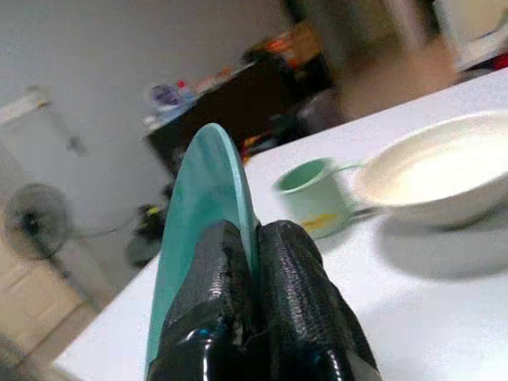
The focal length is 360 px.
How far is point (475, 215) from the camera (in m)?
0.313
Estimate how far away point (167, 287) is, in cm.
25.8
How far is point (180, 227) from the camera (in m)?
0.241
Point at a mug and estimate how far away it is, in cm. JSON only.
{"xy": [321, 205], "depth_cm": 41.8}
